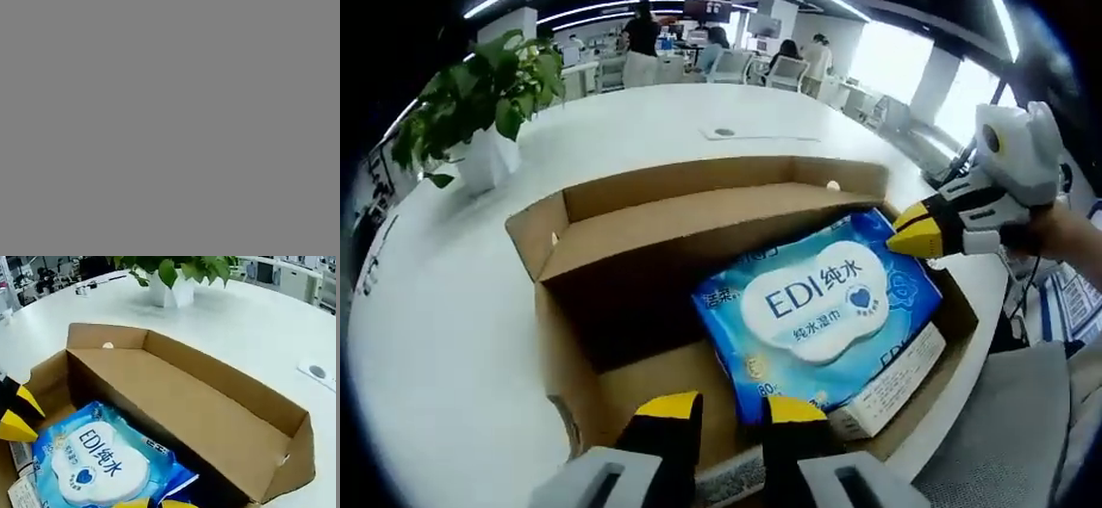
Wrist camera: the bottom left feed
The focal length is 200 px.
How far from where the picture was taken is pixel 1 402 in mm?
171

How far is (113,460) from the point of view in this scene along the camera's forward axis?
148mm

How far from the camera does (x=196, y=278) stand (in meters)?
0.52

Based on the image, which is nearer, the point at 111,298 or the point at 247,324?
the point at 247,324

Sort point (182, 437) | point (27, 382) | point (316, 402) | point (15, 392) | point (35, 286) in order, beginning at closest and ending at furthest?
1. point (182, 437)
2. point (15, 392)
3. point (27, 382)
4. point (316, 402)
5. point (35, 286)

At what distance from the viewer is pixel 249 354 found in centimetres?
38.1

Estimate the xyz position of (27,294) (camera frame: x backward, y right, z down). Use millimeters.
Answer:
(-3865, -3388, -2338)

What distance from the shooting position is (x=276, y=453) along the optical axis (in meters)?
0.16

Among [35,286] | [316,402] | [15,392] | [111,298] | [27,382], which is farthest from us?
[35,286]

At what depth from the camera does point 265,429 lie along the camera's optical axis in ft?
0.69

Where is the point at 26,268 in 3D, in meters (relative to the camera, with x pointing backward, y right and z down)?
(-4.003, -3.767, -3.359)

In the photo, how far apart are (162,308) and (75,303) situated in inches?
19.77

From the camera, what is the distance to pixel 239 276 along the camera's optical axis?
8.176 feet

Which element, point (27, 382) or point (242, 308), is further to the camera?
point (242, 308)

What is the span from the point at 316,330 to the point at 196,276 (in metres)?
0.39

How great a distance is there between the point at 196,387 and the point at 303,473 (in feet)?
0.60

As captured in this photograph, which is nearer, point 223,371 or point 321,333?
point 223,371

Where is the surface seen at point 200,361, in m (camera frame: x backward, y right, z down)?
(-0.299, 0.047, -0.030)

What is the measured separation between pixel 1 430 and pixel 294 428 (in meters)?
0.33

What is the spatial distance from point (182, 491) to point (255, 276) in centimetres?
485.3

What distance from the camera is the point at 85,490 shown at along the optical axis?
12.8 centimetres

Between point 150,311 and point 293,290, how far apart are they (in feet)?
8.94

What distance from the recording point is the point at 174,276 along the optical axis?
0.45m
